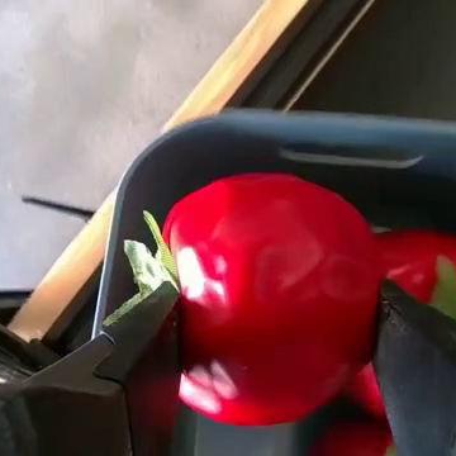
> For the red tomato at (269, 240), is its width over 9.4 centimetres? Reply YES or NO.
NO.
